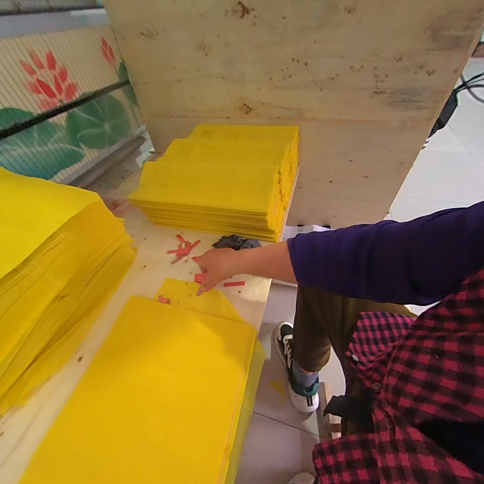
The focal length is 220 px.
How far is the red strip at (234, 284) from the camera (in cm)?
48.1
